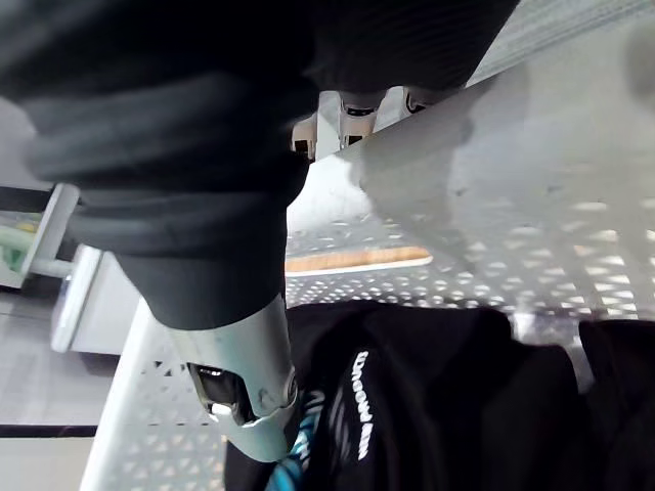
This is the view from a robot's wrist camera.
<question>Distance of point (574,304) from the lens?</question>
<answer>around 4.9 in</answer>
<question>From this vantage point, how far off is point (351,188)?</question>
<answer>around 3.6 in</answer>
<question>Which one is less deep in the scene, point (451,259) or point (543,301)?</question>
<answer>point (451,259)</answer>
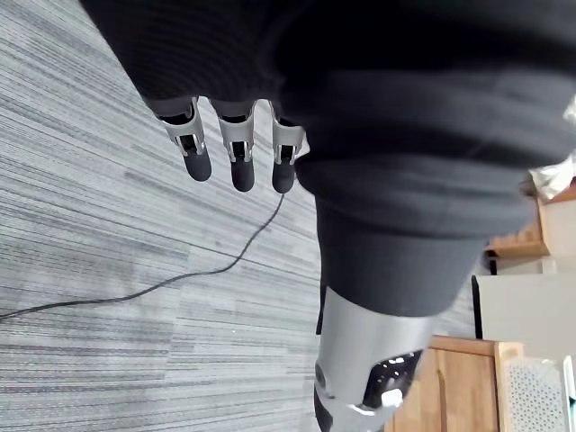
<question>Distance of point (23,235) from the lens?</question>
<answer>around 18.9 in</answer>
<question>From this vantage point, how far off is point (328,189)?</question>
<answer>around 2.4 in</answer>
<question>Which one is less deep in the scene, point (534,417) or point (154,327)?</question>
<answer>point (154,327)</answer>
